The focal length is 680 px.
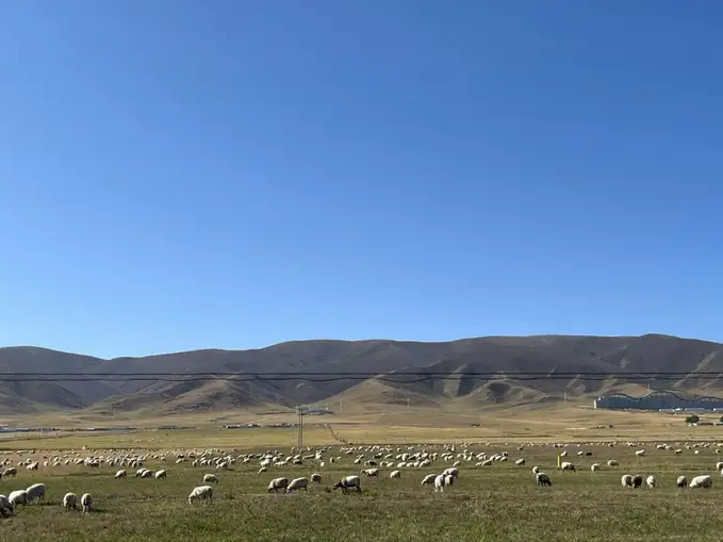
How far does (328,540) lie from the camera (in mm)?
20726

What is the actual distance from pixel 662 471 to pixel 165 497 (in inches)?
1294

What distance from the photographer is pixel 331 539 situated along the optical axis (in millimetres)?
20914

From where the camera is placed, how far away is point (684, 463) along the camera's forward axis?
51.6 meters

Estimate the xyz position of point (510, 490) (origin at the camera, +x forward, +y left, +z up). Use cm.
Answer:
(3501, -771, -1137)

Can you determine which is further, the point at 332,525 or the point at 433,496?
the point at 433,496

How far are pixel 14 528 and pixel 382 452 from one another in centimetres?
5157

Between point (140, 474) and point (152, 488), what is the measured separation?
9.53 m

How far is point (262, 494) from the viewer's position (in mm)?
34517

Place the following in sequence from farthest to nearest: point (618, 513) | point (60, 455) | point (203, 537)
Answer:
point (60, 455), point (618, 513), point (203, 537)

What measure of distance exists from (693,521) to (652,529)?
8.25ft

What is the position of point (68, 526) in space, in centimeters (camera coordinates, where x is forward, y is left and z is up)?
(2429, 1053, -921)

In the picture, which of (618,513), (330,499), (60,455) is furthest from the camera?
(60,455)

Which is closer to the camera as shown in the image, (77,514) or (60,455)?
(77,514)

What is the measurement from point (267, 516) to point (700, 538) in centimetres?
1473

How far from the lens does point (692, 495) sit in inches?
1249

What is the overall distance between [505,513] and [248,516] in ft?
32.1

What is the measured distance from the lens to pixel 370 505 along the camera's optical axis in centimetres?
2918

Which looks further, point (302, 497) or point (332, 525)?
point (302, 497)

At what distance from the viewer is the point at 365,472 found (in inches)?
1846

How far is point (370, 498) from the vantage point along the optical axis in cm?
3185

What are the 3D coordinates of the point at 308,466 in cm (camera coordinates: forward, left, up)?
(5410, 426, -1572)

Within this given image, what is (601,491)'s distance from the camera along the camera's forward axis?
34.1 meters
